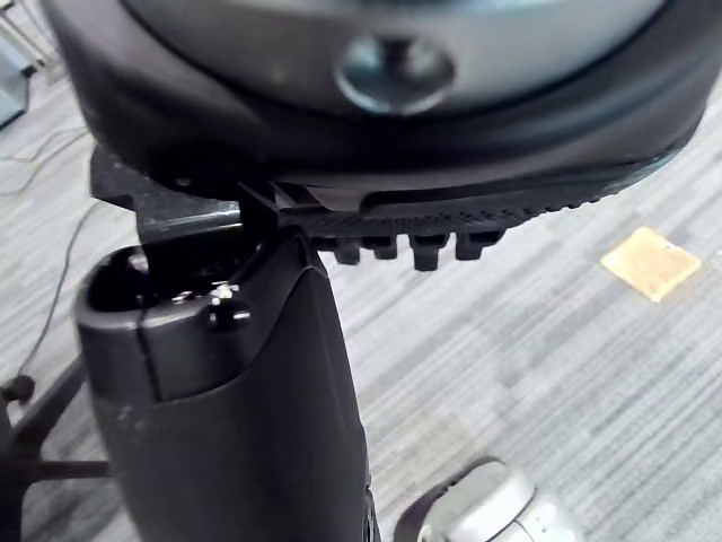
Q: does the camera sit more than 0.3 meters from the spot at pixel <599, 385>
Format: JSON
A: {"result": true}
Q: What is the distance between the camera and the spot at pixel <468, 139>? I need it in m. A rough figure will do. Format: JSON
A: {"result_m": 0.05}
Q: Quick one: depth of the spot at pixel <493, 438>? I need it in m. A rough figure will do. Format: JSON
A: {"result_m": 0.61}
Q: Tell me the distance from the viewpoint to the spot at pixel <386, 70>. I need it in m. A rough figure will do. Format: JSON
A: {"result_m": 0.05}
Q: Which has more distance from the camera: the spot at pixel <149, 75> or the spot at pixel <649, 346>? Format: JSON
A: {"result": "spot at pixel <649, 346>"}
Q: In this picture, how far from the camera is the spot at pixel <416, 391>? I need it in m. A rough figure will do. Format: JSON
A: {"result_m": 0.68}
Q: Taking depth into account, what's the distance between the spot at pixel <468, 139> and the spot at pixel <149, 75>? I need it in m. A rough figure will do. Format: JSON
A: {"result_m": 0.04}
